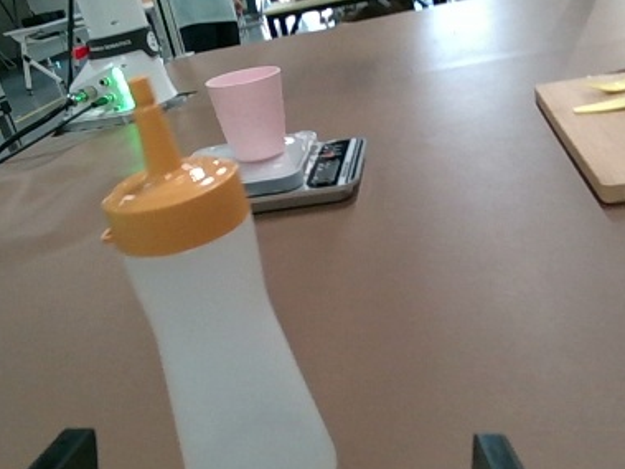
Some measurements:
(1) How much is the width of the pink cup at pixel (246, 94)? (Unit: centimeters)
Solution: About 6.4 centimeters
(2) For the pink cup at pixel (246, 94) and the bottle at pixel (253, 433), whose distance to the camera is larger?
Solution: The pink cup
